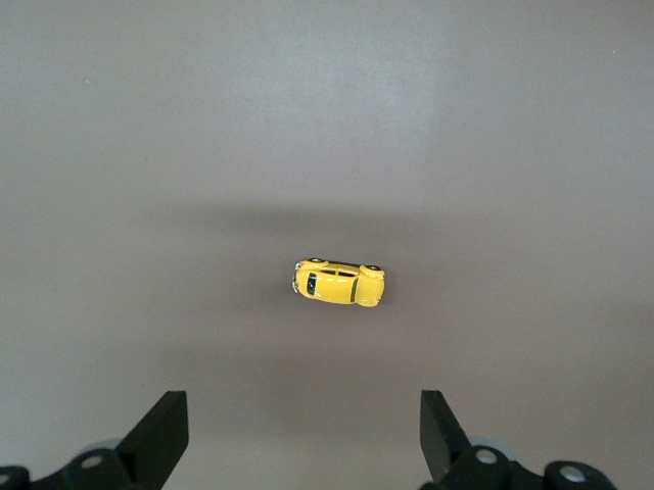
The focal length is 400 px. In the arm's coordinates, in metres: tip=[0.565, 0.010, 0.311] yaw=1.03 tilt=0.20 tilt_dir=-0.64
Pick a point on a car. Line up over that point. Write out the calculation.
Car: pixel (338, 284)
Going straight down, the gripper lands at: (326, 224)
Offset right in the image ≈ 0.014 m
Offset up in the image ≈ -0.062 m
Image right, in the arm's axes = (cos(yaw), sin(yaw)) = (cos(1.03), sin(1.03)) = (0.515, 0.857)
Image up, in the arm's axes = (-sin(yaw), cos(yaw)) = (-0.857, 0.515)
Move = offset right × image right + offset up × image up = 0.014 × (0.515, 0.857) + (-0.062) × (-0.857, 0.515) = (0.060, -0.020) m
New position = tip + move = (0.565, 0.010) + (0.060, -0.020) = (0.625, -0.010) m
Length of the move = √(0.060² + (-0.020)²) = 0.063 m
Lined up before the move (within 0.02 m)? 0.063 ≥ 0.02, so no
